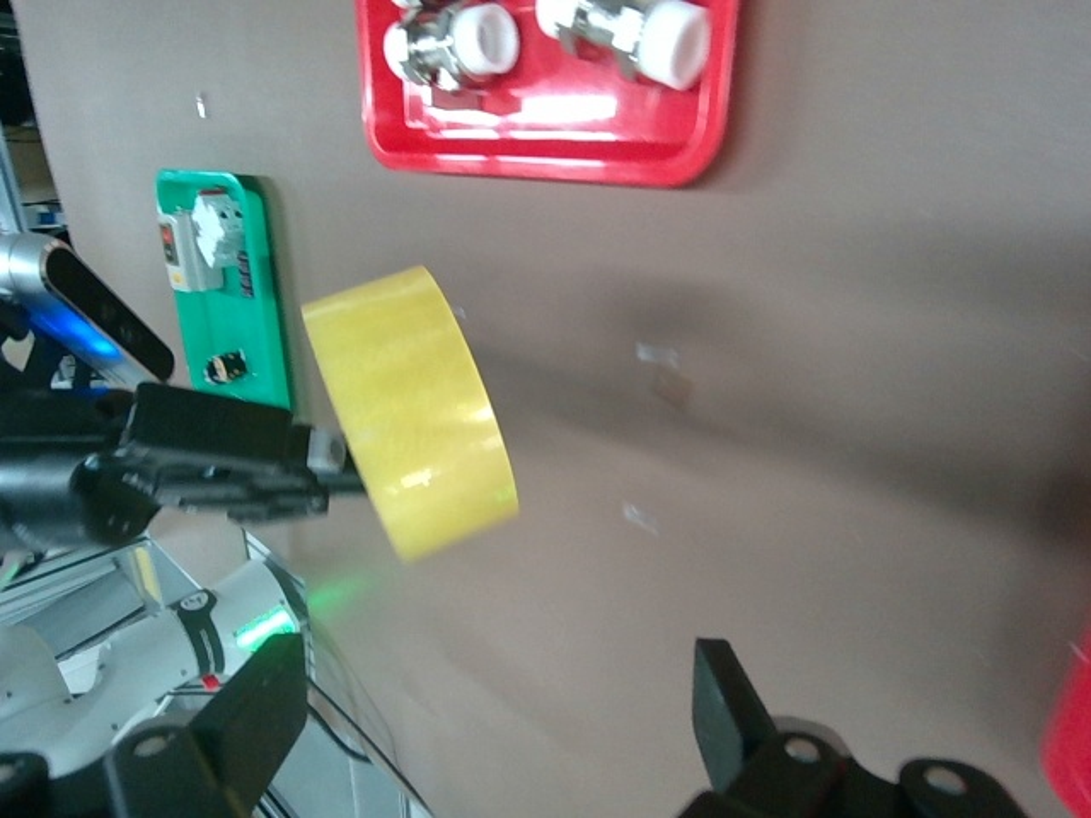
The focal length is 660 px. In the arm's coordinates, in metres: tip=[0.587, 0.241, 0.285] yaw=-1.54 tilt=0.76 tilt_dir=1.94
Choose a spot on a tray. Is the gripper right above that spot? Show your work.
Tray: pixel (563, 118)
Going straight down, the gripper lands at: (867, 382)
Gap right in the image ≈ -0.219 m
Gap up in the image ≈ 0.147 m
Image right, in the arm's axes = (cos(yaw), sin(yaw)) = (cos(-1.54), sin(-1.54)) = (0.031, -1.000)
Image up, in the arm's axes = (-sin(yaw), cos(yaw)) = (1.000, 0.031)
Move = gap right × image right + gap up × image up = -0.219 × (0.031, -1.000) + 0.147 × (1.000, 0.031) = (0.140, 0.224) m
Target = tip + move = (0.587, 0.241) + (0.140, 0.224) = (0.727, 0.465) m
Distance to move = √(0.140² + 0.224²) = 0.264 m
Lined up (within 0.02 m)? 0.264 ≥ 0.02, so no
